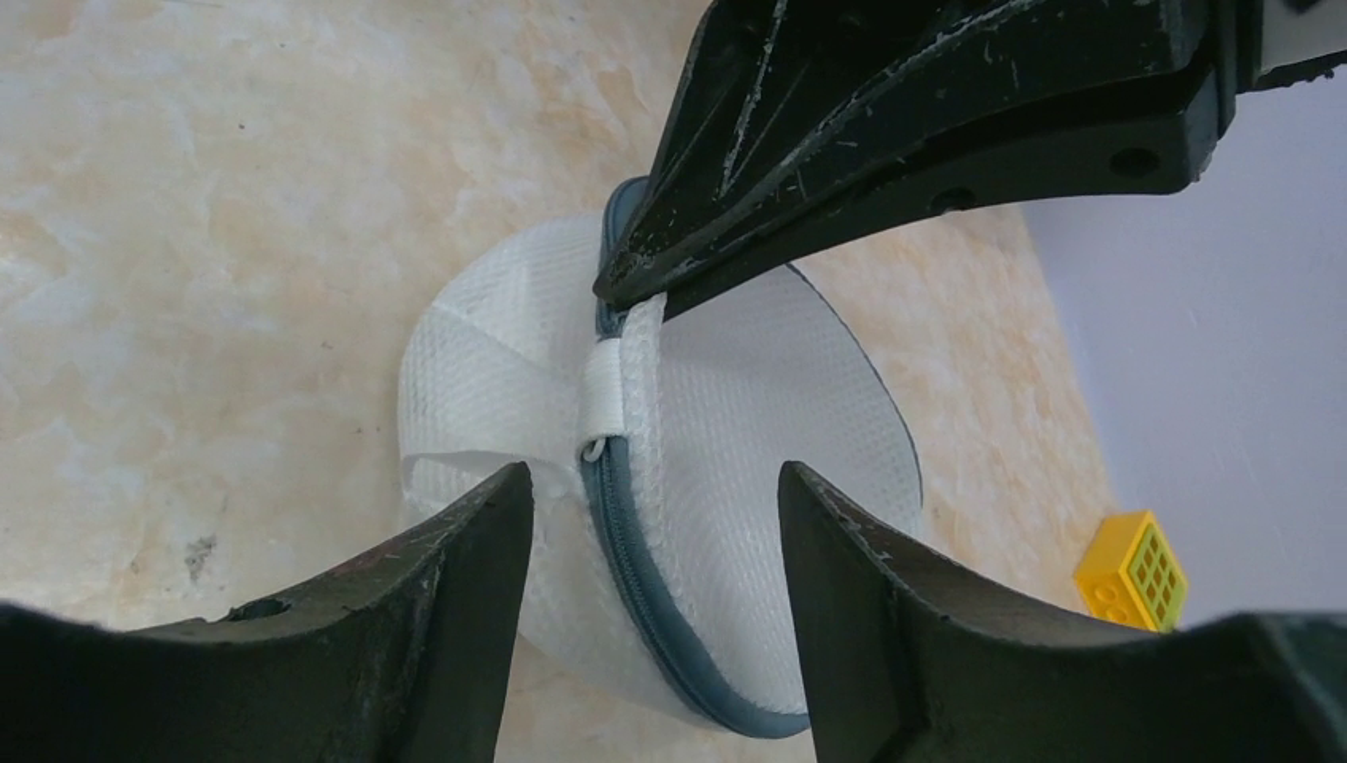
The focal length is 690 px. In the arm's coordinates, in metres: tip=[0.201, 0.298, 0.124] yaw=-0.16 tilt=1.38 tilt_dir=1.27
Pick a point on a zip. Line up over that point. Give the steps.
Zip: pixel (617, 533)
Spot straight below the gripper: (655, 481)
Gap right in the picture ≈ -0.007 m
Gap up in the picture ≈ -0.011 m
Picture right, in the arm's axes = (cos(yaw), sin(yaw)) = (cos(-0.16), sin(-0.16)) = (0.987, -0.159)
Picture up, in the arm's axes = (-sin(yaw), cos(yaw)) = (0.159, 0.987)
Move = gap right × picture right + gap up × picture up = -0.007 × (0.987, -0.159) + (-0.011) × (0.159, 0.987) = (-0.009, -0.010) m
Goal = tip + move = (0.201, 0.298) + (-0.009, -0.010) = (0.192, 0.288) m
Distance to move = √((-0.009)² + (-0.010)²) = 0.013 m
Lined up before moving (within 0.02 m)? 0.013 < 0.02, so yes
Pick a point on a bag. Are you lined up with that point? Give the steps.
Bag: pixel (763, 415)
Spot straight below the gripper: (655, 481)
Gap right in the picture ≈ 0.059 m
Gap up in the picture ≈ 0.041 m
Picture right, in the arm's axes = (cos(yaw), sin(yaw)) = (cos(-0.16), sin(-0.16)) = (0.987, -0.159)
Picture up, in the arm's axes = (-sin(yaw), cos(yaw)) = (0.159, 0.987)
Move = gap right × picture right + gap up × picture up = 0.059 × (0.987, -0.159) + 0.041 × (0.159, 0.987) = (0.065, 0.031) m
Goal = tip + move = (0.201, 0.298) + (0.065, 0.031) = (0.266, 0.329) m
Distance to move = √(0.065² + 0.031²) = 0.072 m
Lined up (within 0.02 m)? 0.072 ≥ 0.02, so no
